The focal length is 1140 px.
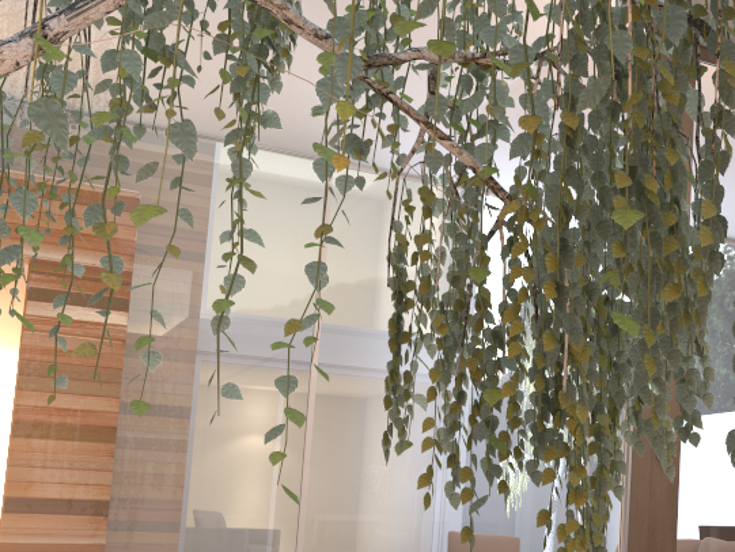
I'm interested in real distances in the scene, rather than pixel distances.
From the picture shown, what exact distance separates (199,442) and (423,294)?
1669 millimetres

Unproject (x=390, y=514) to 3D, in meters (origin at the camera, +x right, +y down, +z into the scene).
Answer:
(0.08, 0.72, 3.48)

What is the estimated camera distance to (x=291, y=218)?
3.54 meters

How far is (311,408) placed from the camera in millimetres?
3458

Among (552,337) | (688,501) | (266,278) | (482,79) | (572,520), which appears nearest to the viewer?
(552,337)

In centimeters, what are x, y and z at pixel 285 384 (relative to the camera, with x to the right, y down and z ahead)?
(-10, 14, 149)

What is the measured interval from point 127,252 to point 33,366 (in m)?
0.39

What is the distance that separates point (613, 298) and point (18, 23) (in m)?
2.33

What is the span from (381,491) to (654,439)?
2551 millimetres

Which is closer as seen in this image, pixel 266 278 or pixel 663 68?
pixel 663 68

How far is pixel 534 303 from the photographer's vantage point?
1.54m

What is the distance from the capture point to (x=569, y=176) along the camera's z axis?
1046 millimetres

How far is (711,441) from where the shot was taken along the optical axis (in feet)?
12.8

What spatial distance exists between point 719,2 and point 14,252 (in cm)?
82

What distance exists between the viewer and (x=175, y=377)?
132 inches

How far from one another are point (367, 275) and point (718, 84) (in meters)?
2.54

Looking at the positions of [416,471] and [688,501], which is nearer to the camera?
[416,471]

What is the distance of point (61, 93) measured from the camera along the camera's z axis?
1.45 meters

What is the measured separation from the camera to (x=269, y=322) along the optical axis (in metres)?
3.47

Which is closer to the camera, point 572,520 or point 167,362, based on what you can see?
point 572,520

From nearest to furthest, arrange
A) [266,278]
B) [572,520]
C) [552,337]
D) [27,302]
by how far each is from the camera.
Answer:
[552,337]
[572,520]
[27,302]
[266,278]

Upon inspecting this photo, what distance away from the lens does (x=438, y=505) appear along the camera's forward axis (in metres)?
3.53

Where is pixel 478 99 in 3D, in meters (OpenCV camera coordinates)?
(0.08, -0.13, 0.89)
